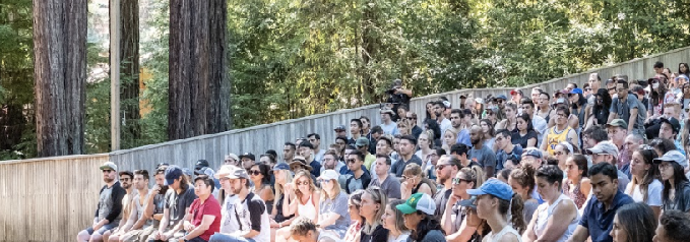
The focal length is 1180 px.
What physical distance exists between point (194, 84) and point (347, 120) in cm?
301

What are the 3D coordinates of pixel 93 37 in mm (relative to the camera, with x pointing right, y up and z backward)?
(-12882, 4309, -60194)

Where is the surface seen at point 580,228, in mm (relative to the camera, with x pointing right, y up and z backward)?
(1612, -737, -8166)

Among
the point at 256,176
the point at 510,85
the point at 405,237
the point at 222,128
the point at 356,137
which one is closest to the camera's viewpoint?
the point at 405,237

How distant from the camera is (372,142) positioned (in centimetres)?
1709

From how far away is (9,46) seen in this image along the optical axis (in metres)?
24.1

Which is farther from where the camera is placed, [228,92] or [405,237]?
[228,92]

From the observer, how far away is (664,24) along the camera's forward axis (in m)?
27.8

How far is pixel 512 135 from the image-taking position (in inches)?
641

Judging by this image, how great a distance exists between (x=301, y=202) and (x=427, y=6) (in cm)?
1785

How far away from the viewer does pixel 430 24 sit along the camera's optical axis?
28.9 metres

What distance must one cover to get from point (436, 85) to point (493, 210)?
71.0 ft

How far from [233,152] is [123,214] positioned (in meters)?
5.29

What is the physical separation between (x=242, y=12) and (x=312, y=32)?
263 centimetres

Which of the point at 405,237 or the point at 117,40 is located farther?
the point at 117,40

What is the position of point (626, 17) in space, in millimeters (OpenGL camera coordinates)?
(6438, 2352, -27635)

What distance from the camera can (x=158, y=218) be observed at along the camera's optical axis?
14638 mm

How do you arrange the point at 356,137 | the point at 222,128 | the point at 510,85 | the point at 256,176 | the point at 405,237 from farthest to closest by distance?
1. the point at 510,85
2. the point at 222,128
3. the point at 356,137
4. the point at 256,176
5. the point at 405,237

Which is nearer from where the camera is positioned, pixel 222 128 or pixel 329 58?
pixel 222 128

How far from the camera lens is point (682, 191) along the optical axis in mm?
8408

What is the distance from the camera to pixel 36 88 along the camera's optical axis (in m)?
20.4

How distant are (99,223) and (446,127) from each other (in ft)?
17.9

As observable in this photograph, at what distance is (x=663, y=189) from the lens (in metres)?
8.79
